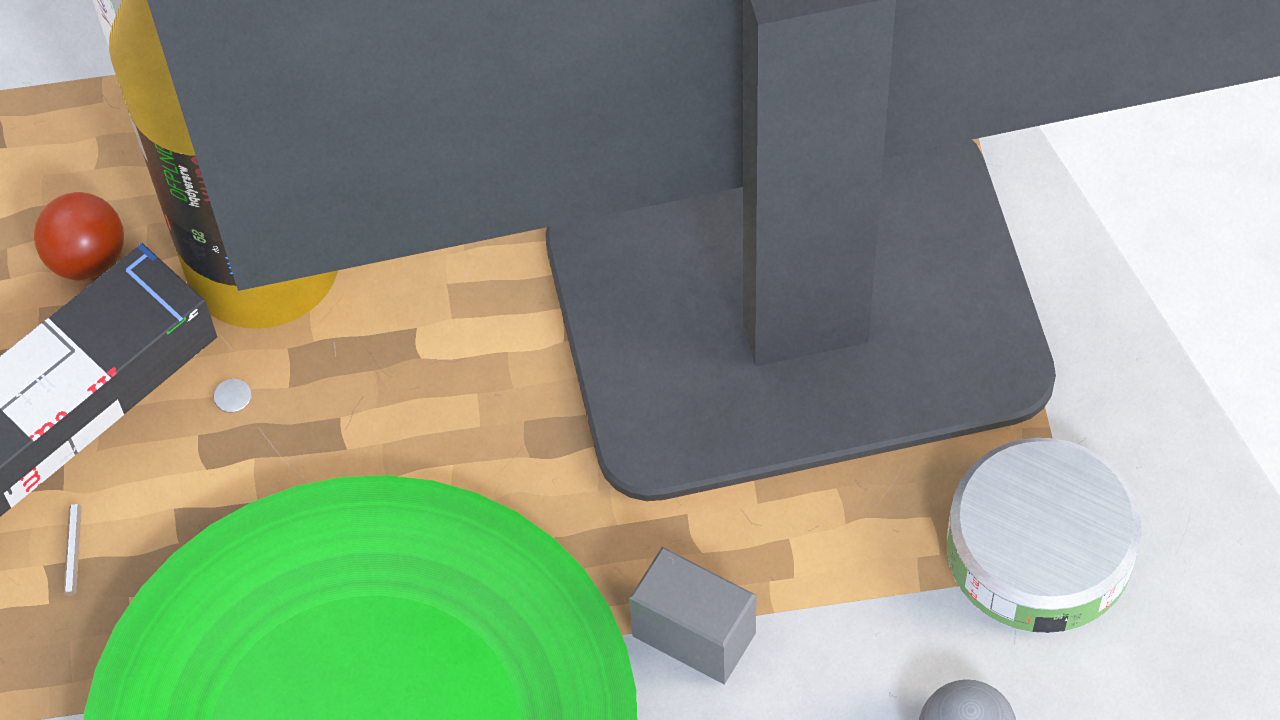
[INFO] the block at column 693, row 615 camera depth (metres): 1.19
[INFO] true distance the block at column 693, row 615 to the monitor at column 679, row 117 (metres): 0.22
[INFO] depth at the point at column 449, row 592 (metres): 1.24
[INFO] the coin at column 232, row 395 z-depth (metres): 1.30
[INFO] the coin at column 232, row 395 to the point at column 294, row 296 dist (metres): 0.06
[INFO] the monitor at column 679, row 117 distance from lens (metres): 1.15
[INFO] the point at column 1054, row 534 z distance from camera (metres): 1.22
